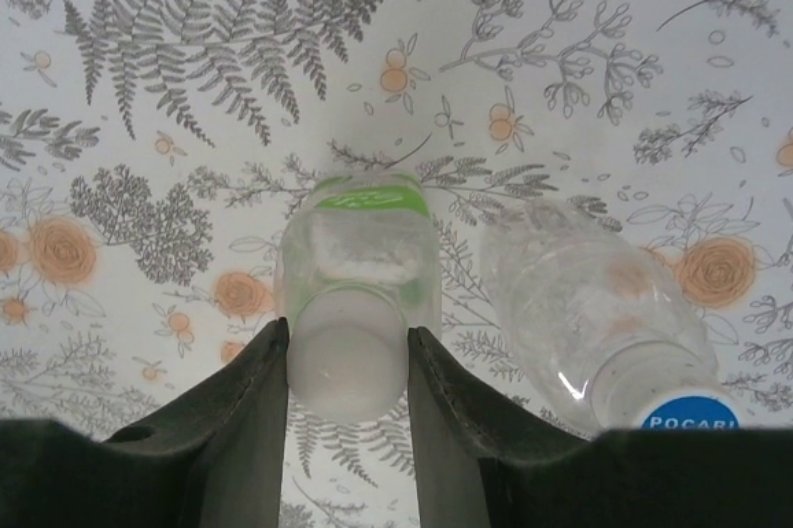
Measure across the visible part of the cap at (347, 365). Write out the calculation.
Actual size ~ 3.6 cm
Edges: (347, 288), (347, 423)
Apparent size = 423 - 288 = 135 px
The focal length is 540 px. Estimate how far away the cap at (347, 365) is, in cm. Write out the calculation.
Depth = focal length * actual size / apparent size = 540 * 3.6 / 135 = 14.4 cm
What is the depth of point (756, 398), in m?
0.301
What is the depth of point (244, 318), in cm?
31.3
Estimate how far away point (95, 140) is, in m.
0.287
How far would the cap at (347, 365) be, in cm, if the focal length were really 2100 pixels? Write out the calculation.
Depth = focal length * actual size / apparent size = 2100 * 3.6 / 135 = 56.0 cm
